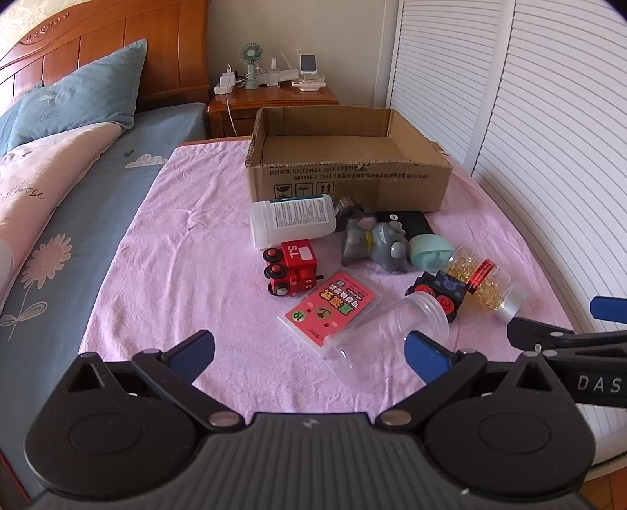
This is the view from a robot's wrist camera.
<question>Find the distance between the red toy train at pixel x=292, y=267 and the camera. A rough figure will do.</question>
<answer>about 11 inches</answer>
<question>Which object, the white bottle at pixel x=292, y=222 or the open cardboard box at pixel x=349, y=184, has more distance to the camera?</question>
<answer>the open cardboard box</answer>
<question>Measure the straight-line distance from pixel x=308, y=86 to the wooden nightstand at pixel x=270, y=98. A rough figure will do.</question>
<answer>about 7 inches</answer>
<question>Which object, the pink cloth at pixel x=188, y=255 or the pink card pack at pixel x=333, y=308, has more distance to the camera?</question>
<answer>the pink cloth</answer>
<question>Pick the farther one: the mint case at pixel x=429, y=253 or the wooden nightstand at pixel x=270, y=98.</question>
<answer>the wooden nightstand</answer>
